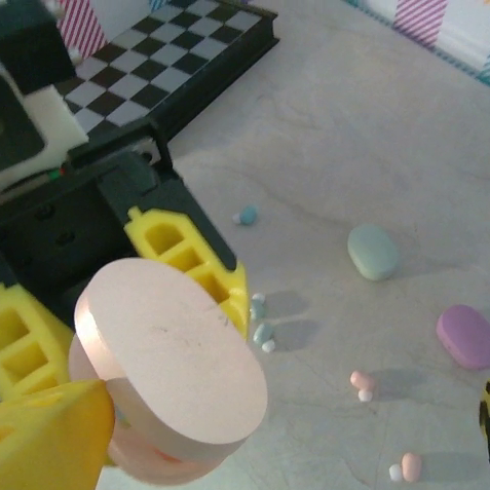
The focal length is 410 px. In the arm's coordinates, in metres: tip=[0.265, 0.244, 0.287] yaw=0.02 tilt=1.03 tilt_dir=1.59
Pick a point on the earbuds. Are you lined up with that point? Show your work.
Earbuds: pixel (363, 381)
Going straight down, the gripper lands at: (297, 477)
Gap right in the picture ≈ 0.058 m
Gap up in the picture ≈ 0.073 m
Picture right, in the arm's axes = (cos(yaw), sin(yaw)) = (cos(0.02), sin(0.02)) = (1.000, 0.020)
Picture up, in the arm's axes = (-sin(yaw), cos(yaw)) = (-0.020, 1.000)
Move = gap right × picture right + gap up × picture up = 0.058 × (1.000, 0.020) + 0.073 × (-0.020, 1.000) = (0.057, 0.074) m
Target = tip + move = (0.265, 0.244) + (0.057, 0.074) = (0.322, 0.318) m
Distance to move = √(0.057² + 0.074²) = 0.093 m
Lined up (within 0.02 m)? 0.093 ≥ 0.02, so no
